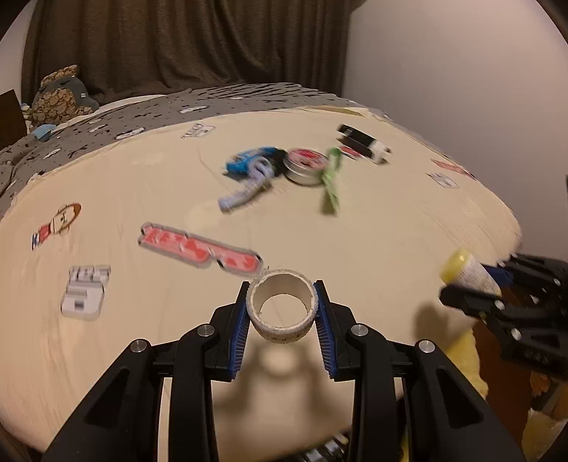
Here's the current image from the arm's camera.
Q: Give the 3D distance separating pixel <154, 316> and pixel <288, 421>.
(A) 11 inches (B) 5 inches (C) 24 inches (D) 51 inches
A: B
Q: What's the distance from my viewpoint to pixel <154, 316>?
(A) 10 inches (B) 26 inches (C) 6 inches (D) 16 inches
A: C
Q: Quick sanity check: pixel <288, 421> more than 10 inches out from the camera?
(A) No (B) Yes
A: A
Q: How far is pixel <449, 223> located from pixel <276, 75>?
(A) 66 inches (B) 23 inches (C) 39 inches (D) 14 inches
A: A
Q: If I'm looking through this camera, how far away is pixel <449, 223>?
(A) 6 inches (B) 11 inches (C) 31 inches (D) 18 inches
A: B
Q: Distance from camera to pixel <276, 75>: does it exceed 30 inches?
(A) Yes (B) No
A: A
